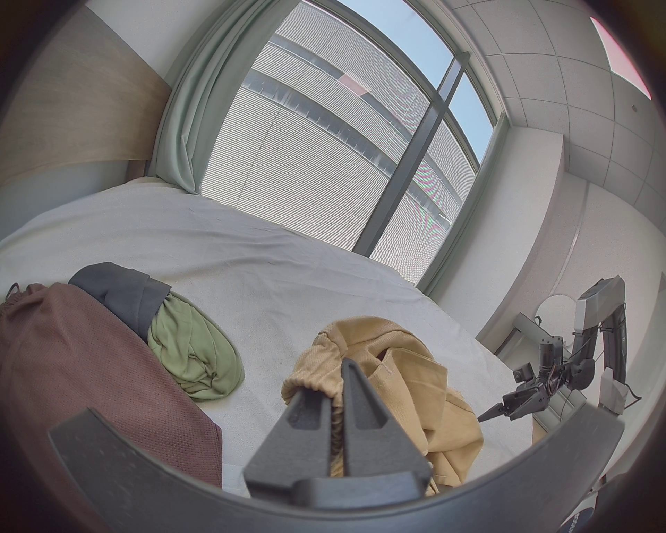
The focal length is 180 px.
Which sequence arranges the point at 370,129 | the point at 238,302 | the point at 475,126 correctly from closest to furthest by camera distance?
the point at 238,302, the point at 370,129, the point at 475,126

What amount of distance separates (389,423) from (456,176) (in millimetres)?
2324

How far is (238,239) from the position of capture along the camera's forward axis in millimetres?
551

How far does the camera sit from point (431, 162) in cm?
139.7

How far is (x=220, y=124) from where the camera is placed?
662 mm

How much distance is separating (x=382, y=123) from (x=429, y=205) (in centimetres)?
90.2

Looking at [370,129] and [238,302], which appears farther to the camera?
[370,129]

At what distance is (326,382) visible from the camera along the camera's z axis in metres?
0.06

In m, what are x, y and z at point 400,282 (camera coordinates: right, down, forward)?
(0.486, 0.106, 1.241)

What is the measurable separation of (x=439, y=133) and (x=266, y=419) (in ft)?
7.01

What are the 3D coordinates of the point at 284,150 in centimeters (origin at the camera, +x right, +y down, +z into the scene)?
(-28.8, -71.0, 95.1)

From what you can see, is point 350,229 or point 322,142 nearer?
point 322,142

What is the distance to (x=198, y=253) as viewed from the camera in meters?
0.36

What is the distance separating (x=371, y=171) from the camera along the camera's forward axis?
4.265ft

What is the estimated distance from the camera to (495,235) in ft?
5.05

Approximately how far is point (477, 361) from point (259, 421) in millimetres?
833

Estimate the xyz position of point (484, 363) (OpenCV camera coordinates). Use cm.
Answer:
(66.4, 42.0, 58.1)

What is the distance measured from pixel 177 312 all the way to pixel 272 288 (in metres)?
0.24

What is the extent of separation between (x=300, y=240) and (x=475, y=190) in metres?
2.06

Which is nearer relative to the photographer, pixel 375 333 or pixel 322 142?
pixel 375 333

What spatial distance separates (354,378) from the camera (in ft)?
0.23

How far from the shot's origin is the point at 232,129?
0.76 metres

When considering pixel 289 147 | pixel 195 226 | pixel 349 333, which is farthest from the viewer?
pixel 289 147
